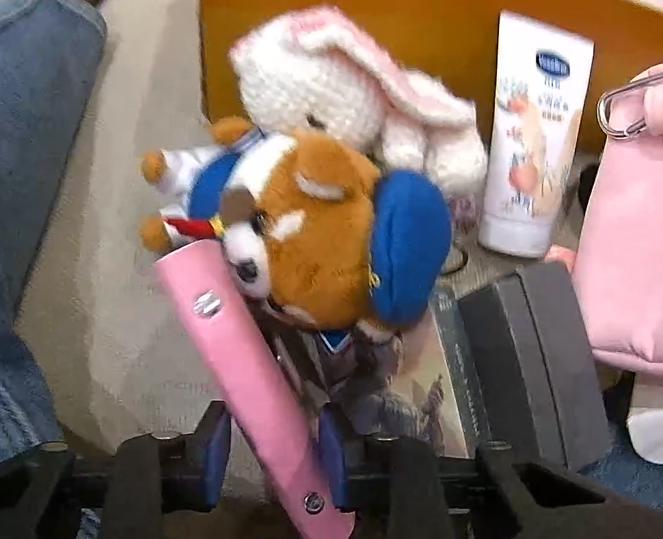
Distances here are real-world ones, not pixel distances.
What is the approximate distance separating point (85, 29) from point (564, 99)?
26.4 centimetres

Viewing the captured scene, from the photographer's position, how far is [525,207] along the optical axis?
9.24 inches

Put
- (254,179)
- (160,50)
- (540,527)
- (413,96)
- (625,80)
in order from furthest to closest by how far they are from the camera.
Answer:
1. (160,50)
2. (625,80)
3. (413,96)
4. (254,179)
5. (540,527)

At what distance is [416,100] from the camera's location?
0.187 m

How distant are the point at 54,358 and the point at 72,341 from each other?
11mm

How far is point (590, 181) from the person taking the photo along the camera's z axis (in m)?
0.276

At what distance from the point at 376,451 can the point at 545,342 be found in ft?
0.287

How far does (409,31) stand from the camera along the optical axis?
0.219 m

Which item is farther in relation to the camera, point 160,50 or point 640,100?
point 160,50

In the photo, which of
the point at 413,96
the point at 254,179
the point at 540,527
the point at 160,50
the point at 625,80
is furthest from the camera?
the point at 160,50

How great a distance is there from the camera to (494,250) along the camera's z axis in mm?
253

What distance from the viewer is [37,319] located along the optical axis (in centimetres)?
20.5

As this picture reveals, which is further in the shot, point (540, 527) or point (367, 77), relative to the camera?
point (367, 77)

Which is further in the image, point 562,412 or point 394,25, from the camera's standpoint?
point 394,25

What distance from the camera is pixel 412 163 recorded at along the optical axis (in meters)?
0.192

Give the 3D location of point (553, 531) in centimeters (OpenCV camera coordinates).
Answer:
(3.5, 3.9, 6.6)

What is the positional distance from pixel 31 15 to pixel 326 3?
0.506 ft

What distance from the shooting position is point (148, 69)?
303 mm

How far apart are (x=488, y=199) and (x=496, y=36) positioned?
0.080m

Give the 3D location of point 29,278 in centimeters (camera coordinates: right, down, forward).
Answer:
(-14.1, 0.2, 21.4)

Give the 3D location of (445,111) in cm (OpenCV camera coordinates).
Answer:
(4.6, -6.3, 19.6)

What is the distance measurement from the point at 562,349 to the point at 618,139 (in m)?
0.091

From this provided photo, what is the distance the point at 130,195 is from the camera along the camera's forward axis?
248 mm
